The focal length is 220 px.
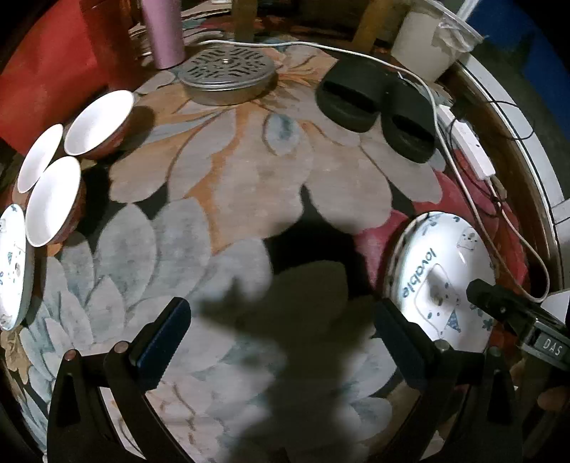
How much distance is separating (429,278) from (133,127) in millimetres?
416

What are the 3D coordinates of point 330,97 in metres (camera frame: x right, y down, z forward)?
(0.067, -0.201, 0.265)

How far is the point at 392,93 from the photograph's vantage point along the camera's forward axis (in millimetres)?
254

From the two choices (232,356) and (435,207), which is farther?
(435,207)

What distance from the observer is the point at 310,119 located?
0.850 feet

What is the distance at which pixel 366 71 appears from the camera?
0.241 meters

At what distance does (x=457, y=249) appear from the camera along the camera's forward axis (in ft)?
0.684

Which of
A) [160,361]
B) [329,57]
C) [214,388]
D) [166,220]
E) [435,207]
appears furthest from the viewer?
[329,57]

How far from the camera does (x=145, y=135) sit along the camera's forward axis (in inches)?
8.61

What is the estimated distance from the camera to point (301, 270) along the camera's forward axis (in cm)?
20.1

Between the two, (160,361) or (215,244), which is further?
(215,244)

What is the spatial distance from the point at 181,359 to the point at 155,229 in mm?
127

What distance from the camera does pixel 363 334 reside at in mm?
191

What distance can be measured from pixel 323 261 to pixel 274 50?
407 mm

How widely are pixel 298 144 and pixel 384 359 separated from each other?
25.9cm

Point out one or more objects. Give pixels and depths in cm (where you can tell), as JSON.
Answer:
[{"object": "perforated metal lid", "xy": [226, 74], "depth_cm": 21.9}, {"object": "white bucket", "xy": [431, 38]}, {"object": "pink cup", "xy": [164, 32]}]

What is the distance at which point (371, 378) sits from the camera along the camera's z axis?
178 millimetres

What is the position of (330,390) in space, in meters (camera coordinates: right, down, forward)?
(0.045, 0.147, 0.170)
